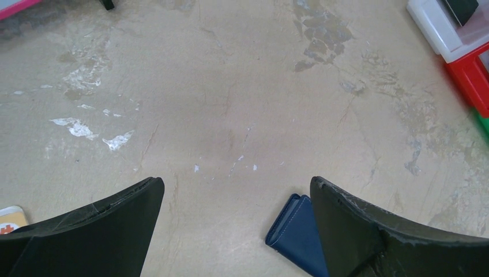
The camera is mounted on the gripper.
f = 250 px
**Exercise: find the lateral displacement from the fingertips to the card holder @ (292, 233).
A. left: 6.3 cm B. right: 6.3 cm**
B.

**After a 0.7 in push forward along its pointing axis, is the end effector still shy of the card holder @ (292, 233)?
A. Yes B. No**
A.

